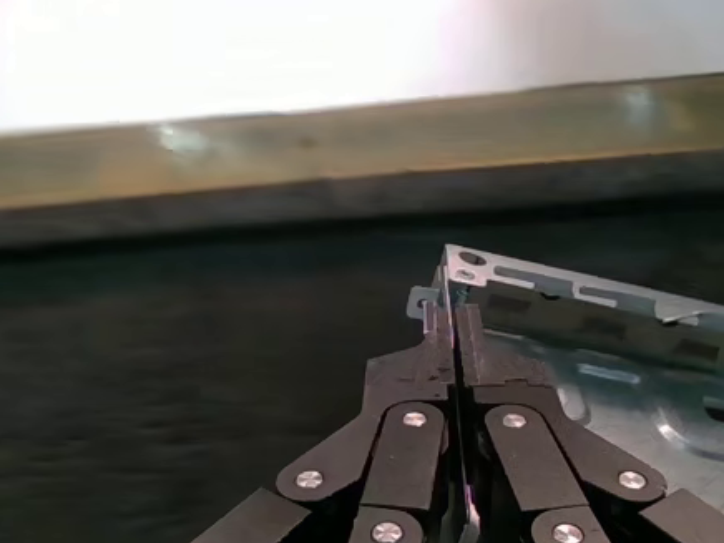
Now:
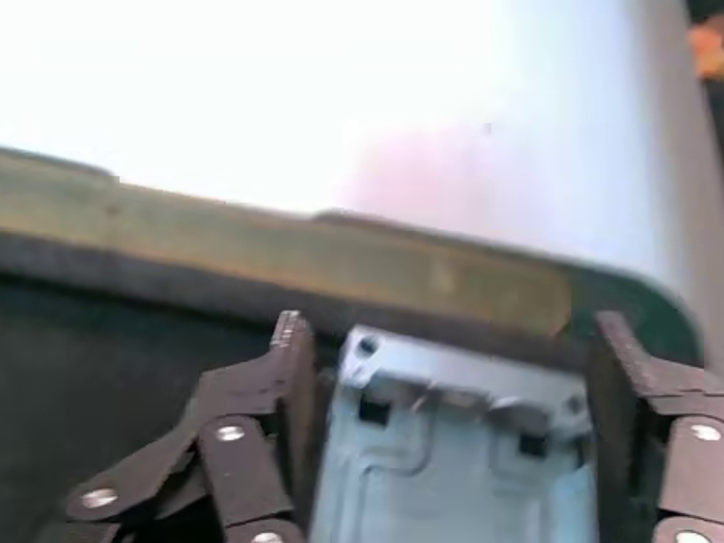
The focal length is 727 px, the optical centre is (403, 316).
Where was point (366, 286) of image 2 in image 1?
[596, 143]
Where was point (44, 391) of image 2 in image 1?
[297, 335]
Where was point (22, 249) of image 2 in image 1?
[230, 202]
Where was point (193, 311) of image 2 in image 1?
[421, 217]
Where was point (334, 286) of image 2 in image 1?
[561, 153]
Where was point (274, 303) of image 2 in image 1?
[502, 185]
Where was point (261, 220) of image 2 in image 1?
[457, 108]
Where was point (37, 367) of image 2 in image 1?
[283, 314]
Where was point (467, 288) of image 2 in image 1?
[708, 118]
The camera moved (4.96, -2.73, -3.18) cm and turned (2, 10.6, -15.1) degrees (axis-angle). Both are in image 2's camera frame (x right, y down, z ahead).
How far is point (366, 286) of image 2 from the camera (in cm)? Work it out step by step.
Match in image 1: (596, 143)
Lens distortion: small
With the camera's turn undone = (596, 143) rotated by (-2, -10.6, 15.1) degrees = (491, 212)
Disparity in x = 491 - 366 = 125 px
Pixels from centre = 491 - 403 = 88 px
Depth = (focal length × move right - pixels from centre × move ahead) / disparity = (727 × 4.96 - 88 × (-3.18)) / 125 = (3605.92 - (-279.84)) / 125 = 3885.76 / 125 = 31.1 cm
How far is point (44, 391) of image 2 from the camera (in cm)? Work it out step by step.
Match in image 1: (297, 335)
Lens distortion: small
With the camera's turn undone = (297, 335) rotated by (-2, -10.6, 15.1) degrees = (151, 314)
Disparity in x = 151 - 44 = 107 px
Pixels from centre = 151 - 403 = -252 px
Depth = (focal length × move right - pixels from centre × move ahead) / disparity = (727 × 4.96 - (-252) × (-3.18)) / 107 = (3605.92 - 801.36) / 107 = 2804.56 / 107 = 26.2 cm
